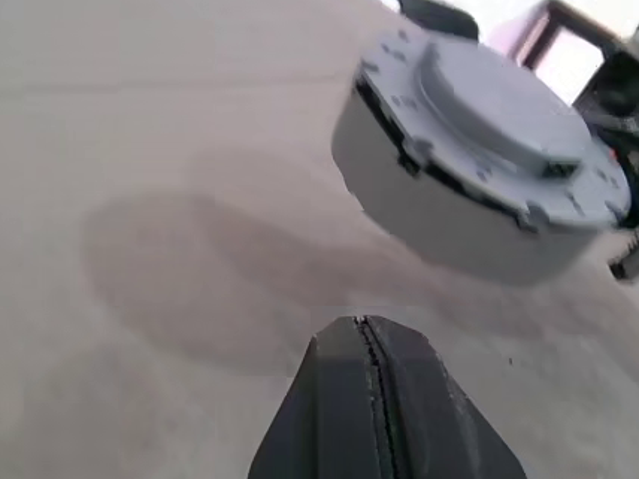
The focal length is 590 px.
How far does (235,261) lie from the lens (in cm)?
23.7

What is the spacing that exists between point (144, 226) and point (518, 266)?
0.470 feet

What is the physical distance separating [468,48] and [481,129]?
0.045 m

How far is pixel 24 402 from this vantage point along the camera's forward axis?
15.4cm

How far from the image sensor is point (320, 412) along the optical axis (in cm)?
6.5

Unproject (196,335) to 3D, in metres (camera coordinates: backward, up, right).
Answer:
(-0.198, -0.033, -0.042)

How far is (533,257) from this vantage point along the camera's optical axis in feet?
0.541

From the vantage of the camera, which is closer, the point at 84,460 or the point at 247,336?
the point at 84,460

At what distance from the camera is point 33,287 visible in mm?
188

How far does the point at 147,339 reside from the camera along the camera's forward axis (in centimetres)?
18.9

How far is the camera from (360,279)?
0.257 m

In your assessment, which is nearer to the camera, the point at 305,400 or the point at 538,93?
the point at 305,400

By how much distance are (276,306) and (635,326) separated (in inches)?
8.76

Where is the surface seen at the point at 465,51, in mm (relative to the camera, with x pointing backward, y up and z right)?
(-188, 58, 45)

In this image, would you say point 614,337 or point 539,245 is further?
point 614,337

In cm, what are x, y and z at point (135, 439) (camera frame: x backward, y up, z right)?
(-15.8, -5.6, -5.1)

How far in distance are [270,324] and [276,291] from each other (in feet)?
0.063

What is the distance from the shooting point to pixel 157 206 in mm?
247

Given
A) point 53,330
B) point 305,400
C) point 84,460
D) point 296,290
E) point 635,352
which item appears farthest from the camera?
point 635,352

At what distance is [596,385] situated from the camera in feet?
0.883

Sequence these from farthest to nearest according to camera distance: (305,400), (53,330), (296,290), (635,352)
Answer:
(635,352) → (296,290) → (53,330) → (305,400)

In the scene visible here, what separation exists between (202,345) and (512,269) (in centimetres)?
10.2
